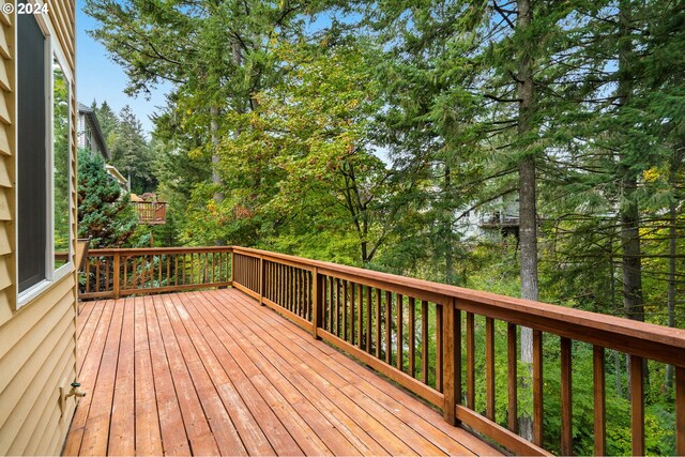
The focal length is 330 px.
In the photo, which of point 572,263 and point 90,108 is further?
point 90,108

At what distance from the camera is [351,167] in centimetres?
692

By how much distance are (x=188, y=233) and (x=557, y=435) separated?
9569 millimetres

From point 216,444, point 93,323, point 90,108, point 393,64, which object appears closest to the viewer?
point 216,444

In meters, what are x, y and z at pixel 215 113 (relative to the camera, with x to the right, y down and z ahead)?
(-3.55, -3.21, 9.30)

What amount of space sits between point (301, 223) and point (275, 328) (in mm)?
3831

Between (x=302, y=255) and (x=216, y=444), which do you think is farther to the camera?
(x=302, y=255)

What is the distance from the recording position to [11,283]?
1.09m

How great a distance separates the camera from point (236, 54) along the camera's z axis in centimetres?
898

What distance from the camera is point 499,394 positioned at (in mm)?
5215

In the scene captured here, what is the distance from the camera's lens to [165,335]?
3674 mm

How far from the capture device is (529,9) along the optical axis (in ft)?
16.4

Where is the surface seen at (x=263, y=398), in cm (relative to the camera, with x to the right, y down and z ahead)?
(-55, 119, 233)

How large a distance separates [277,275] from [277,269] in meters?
0.09

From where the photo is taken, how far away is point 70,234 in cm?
213

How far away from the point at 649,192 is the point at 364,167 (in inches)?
177

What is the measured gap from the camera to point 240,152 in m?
7.08

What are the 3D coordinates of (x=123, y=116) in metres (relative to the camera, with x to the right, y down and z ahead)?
(-23.18, -11.90, 35.12)

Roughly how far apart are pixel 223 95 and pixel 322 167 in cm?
440

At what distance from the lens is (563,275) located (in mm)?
6742

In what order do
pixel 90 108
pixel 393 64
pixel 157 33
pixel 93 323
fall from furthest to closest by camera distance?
pixel 90 108 → pixel 157 33 → pixel 393 64 → pixel 93 323

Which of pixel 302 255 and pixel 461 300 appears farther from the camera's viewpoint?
pixel 302 255

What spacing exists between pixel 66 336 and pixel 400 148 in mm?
5982
